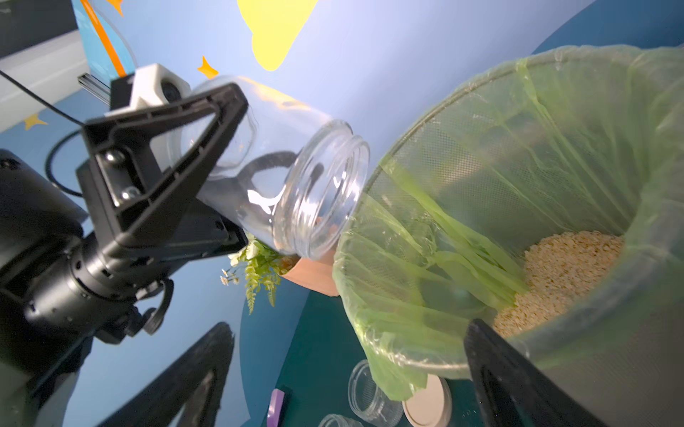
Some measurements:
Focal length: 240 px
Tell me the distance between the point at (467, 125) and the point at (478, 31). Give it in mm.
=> Around 196 millimeters
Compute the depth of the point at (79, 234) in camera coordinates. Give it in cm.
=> Around 18.0 centimeters
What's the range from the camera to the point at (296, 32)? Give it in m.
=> Around 0.461 meters
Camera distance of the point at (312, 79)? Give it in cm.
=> Around 51.7 centimeters
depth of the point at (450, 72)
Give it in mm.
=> Around 428 millimeters
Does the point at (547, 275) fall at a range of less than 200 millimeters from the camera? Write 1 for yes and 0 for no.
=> 0
